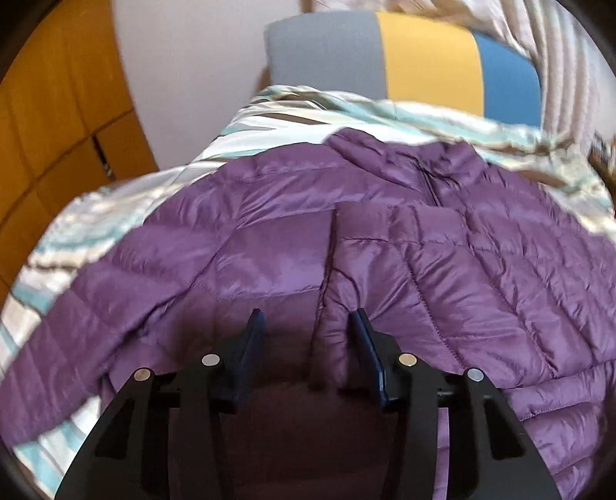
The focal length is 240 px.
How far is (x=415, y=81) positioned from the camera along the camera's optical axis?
0.563 meters

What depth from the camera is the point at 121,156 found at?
0.958 metres

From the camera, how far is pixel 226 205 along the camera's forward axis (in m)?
0.187

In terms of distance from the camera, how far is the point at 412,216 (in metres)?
0.173

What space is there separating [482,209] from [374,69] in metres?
0.685

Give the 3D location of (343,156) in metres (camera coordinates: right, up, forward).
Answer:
(0.034, 0.101, 0.222)

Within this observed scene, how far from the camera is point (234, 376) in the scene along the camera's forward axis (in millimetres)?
70

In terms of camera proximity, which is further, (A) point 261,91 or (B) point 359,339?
(A) point 261,91

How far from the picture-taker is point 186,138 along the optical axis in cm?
114.5

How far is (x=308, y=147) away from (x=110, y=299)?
22.9 cm

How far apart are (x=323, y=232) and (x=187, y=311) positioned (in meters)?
0.104

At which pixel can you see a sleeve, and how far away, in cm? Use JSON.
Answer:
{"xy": [127, 292], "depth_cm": 13.5}

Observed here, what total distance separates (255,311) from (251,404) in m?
0.046

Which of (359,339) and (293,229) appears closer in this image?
(359,339)

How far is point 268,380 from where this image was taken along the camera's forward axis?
0.103 m

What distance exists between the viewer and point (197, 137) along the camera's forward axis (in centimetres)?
114.0

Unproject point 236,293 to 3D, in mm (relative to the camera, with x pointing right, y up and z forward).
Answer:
(-43, -21, 136)

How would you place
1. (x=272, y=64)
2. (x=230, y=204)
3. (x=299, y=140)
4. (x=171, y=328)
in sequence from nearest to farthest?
(x=171, y=328) < (x=230, y=204) < (x=299, y=140) < (x=272, y=64)
